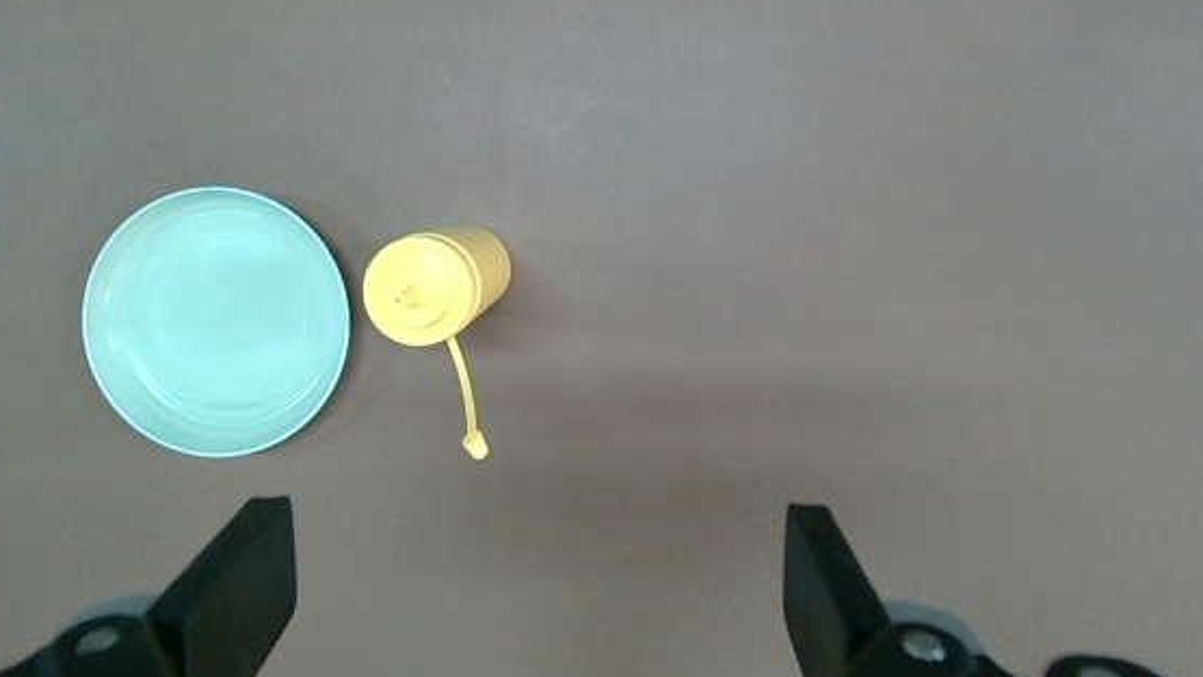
> need width of the mint-green plate near (215, 301)
Give it in cm. Tell me briefly.
Something like 19.6cm.
> Depth to the mint-green plate near (215, 301), please. Give it in cm. Answer in a sentence.
The depth is 62.5cm.
